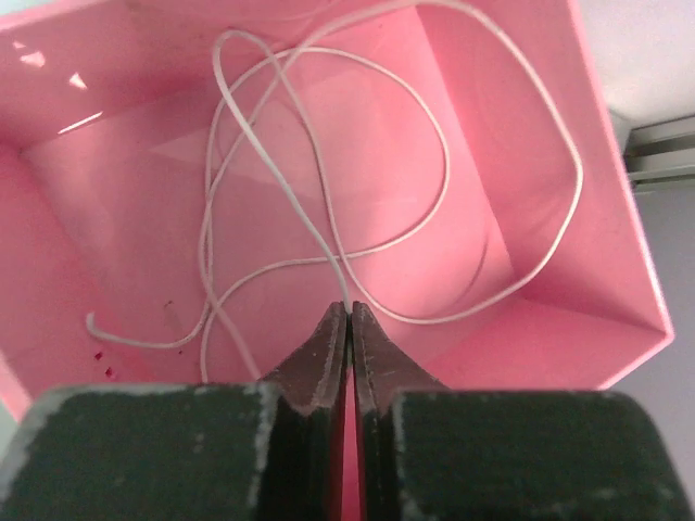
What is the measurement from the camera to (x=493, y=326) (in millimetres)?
194

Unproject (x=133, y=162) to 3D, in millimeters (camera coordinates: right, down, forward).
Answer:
(-74, -34, 143)

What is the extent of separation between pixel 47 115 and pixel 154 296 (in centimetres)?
6.3

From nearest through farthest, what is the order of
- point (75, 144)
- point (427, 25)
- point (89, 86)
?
1. point (89, 86)
2. point (75, 144)
3. point (427, 25)

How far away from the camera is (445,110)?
0.603ft

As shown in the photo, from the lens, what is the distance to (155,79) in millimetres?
132

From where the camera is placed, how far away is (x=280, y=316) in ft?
0.536

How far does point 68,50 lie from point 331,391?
100 mm

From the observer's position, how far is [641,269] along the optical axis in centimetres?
14.0

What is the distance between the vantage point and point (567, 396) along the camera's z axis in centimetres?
3.4

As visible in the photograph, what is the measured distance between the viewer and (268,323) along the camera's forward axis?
16.2 centimetres

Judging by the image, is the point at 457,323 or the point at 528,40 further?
the point at 457,323

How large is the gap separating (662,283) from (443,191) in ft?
0.512

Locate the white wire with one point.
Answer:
(579,180)

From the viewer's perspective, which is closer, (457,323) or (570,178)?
(570,178)

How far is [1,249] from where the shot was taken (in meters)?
0.096

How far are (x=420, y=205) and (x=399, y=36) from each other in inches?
2.76

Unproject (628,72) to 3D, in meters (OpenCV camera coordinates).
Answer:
(0.136, -0.095, 0.207)
